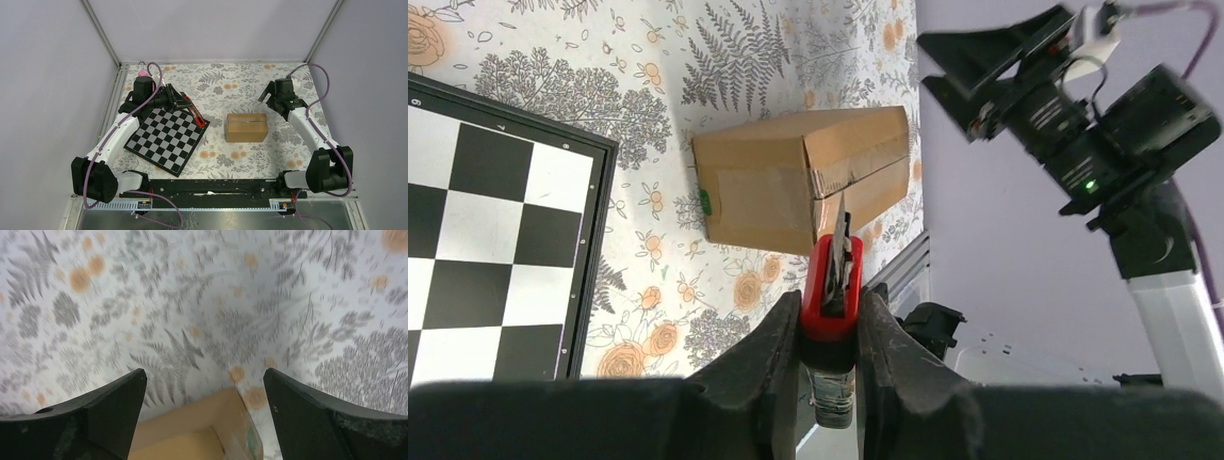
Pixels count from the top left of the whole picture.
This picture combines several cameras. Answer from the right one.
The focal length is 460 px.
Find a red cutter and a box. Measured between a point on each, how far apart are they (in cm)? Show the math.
Red cutter: at (831, 277), depth ~ 12.3 cm
Box: at (802, 180), depth ~ 33.6 cm
Offset in the image plane ~ 6.1 cm
Depth offset = 33.6 - 12.3 = 21.3 cm
Distance = sqrt(offset in the image plane**2 + depth offset**2) = sqrt(6.1**2 + 21.3**2) = 22.2 cm
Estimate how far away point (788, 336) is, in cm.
10.4
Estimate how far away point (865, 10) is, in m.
0.610
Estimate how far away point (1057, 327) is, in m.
0.852
